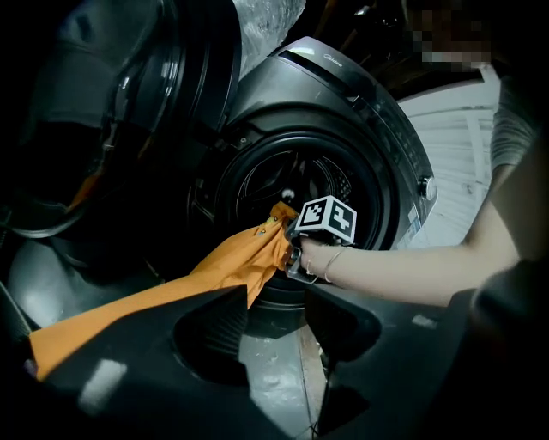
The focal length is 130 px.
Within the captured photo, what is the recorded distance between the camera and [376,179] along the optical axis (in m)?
0.228

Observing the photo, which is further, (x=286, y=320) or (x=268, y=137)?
(x=286, y=320)

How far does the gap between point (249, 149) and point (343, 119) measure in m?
0.186

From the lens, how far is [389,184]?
8.89 inches

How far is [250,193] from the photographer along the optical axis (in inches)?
26.93

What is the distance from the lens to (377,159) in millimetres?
210

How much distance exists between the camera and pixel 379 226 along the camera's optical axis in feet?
0.866

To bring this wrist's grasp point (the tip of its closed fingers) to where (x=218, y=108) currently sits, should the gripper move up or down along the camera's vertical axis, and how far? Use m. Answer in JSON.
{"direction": "up", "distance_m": 0.215}

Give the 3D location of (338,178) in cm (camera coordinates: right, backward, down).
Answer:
(31.5, -59.4, -22.5)

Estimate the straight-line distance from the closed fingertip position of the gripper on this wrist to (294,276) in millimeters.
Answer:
152

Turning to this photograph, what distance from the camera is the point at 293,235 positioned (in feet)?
0.822

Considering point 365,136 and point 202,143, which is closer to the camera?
point 202,143

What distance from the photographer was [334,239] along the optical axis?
20.6 centimetres

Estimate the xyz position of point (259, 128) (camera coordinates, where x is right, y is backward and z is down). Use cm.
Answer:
(-3.0, -20.6, -17.4)

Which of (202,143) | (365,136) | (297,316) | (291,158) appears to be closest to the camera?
(202,143)

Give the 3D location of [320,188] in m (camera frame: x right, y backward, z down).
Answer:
(0.244, -0.673, -0.188)

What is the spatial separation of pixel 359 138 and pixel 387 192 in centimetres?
13.3

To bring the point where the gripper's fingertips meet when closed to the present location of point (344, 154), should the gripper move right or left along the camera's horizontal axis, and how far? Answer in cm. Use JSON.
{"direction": "right", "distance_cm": 12.5}

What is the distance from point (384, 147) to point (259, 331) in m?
0.653

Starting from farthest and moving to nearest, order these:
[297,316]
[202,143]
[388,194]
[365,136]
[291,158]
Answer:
[291,158]
[297,316]
[388,194]
[365,136]
[202,143]

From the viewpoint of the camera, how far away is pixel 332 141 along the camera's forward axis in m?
0.209

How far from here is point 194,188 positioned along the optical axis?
9.43 inches

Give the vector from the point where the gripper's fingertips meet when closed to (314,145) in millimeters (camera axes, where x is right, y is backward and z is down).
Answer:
(64, -106, -198)

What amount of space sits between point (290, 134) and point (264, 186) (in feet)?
1.534

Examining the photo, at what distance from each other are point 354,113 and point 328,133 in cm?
6.6

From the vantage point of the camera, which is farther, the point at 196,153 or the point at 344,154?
the point at 344,154

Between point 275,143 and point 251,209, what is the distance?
51.2 cm
